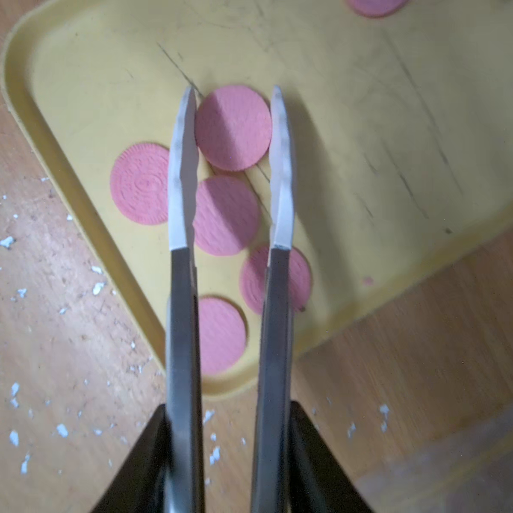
1. Could you tell me how far to the left or right the tray @ x=428, y=67 is from the fingers? Tell me briefly.
Just about 0.120 metres right.
2. Determine, in the wrist camera frame, whether the TCP must shift up or down to point straight at the tray @ x=428, y=67. Tell me briefly.
Head up to aim at the tray @ x=428, y=67.
3. How far away along the pointing direction is the tray @ x=428, y=67 from the gripper fingertips? Tell me briefly.
Looks like 0.135 metres.
